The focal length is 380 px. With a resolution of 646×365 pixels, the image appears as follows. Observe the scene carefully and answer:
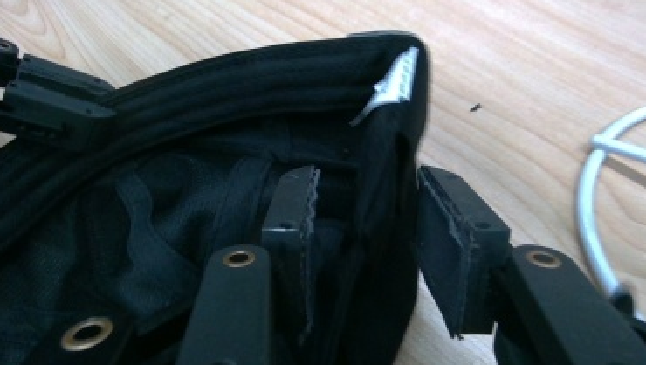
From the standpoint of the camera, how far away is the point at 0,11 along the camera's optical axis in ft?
1.010

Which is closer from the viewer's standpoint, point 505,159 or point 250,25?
point 505,159

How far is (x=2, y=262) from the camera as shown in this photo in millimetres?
173

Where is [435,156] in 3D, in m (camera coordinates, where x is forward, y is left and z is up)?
(0.177, -0.053, 0.012)

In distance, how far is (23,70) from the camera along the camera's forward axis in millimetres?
161

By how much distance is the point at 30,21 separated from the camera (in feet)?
0.966

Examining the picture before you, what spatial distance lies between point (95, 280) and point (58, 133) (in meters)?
0.064

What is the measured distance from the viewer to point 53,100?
0.155 m

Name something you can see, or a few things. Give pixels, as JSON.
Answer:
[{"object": "small white label", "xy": [393, 84]}]

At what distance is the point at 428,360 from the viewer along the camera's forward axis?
0.451 feet

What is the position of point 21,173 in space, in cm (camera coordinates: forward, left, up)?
(16.6, 12.9, 0.4)

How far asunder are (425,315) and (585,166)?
0.309ft

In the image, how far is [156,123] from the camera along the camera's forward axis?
0.535 ft

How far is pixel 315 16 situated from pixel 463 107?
0.378 feet

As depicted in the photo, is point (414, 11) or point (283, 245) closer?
point (283, 245)

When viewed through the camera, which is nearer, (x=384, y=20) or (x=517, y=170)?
(x=517, y=170)

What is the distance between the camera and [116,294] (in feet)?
0.466

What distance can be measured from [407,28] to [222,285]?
0.204 metres
